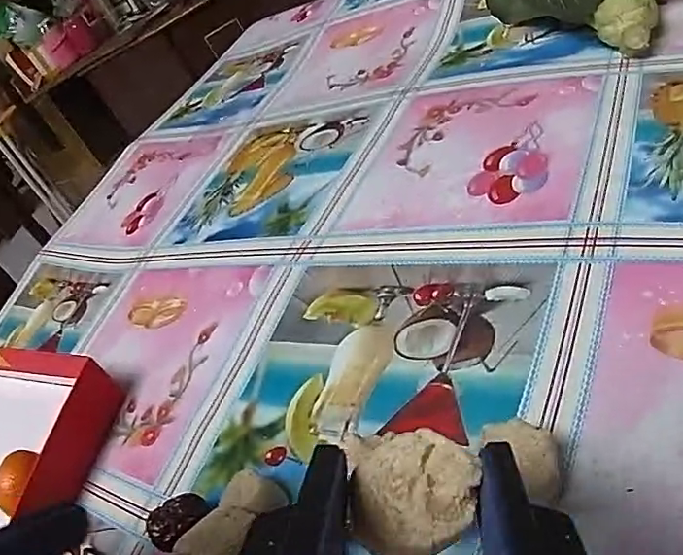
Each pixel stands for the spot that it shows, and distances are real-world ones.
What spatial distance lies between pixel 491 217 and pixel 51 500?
24.1 centimetres

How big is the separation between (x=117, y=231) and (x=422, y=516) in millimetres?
398

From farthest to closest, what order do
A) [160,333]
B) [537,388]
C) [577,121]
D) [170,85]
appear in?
[170,85] → [160,333] → [577,121] → [537,388]

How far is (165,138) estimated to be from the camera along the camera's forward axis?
0.528m

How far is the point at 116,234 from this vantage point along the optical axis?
44.4cm

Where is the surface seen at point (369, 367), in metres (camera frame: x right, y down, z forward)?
(0.011, 0.035, 0.229)

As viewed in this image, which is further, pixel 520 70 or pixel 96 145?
pixel 96 145

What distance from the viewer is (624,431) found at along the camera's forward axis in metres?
0.161

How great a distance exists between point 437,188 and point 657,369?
0.152 metres

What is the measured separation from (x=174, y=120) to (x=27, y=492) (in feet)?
1.327

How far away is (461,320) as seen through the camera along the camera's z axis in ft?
0.732

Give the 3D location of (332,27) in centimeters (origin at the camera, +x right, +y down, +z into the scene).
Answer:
(-1.2, -23.2, 52.4)

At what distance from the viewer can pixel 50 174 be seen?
219.2 cm

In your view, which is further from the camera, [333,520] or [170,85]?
[170,85]

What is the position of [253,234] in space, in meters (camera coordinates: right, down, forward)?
(-0.051, -0.025, 0.340)

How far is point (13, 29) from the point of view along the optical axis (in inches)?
65.81

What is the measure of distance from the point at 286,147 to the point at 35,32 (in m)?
1.773

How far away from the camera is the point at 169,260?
37.1 cm

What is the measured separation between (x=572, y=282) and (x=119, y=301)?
280mm

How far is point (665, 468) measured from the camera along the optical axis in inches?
5.75

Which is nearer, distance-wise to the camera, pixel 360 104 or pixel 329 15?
pixel 360 104

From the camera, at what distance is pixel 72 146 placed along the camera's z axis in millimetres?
2100

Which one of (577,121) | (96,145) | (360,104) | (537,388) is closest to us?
(537,388)
